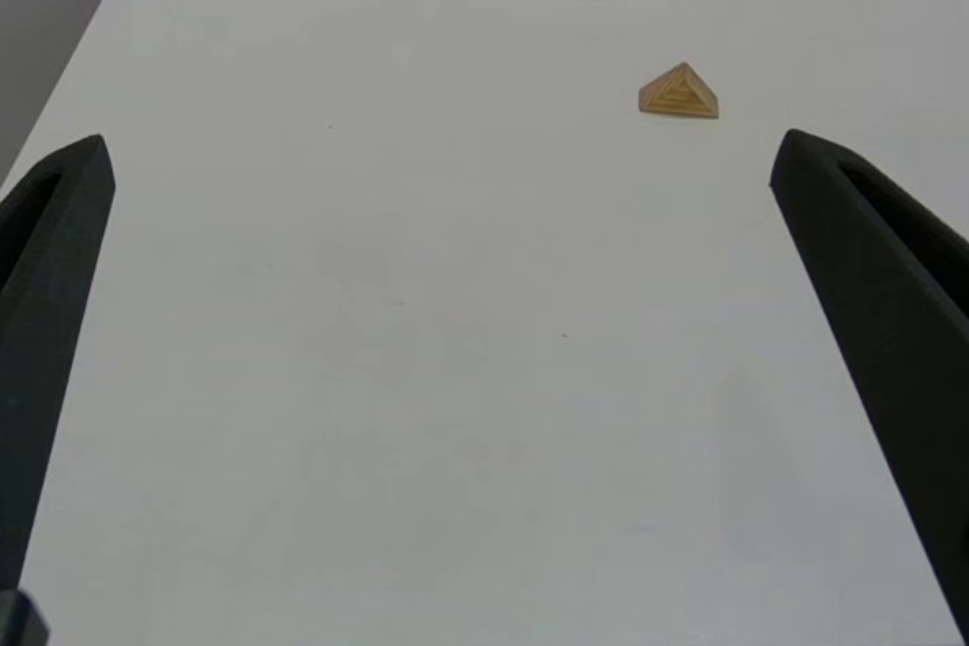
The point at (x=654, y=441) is 0 mm above the table.
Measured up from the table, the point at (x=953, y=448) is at 248 mm.
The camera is 322 mm above the table.
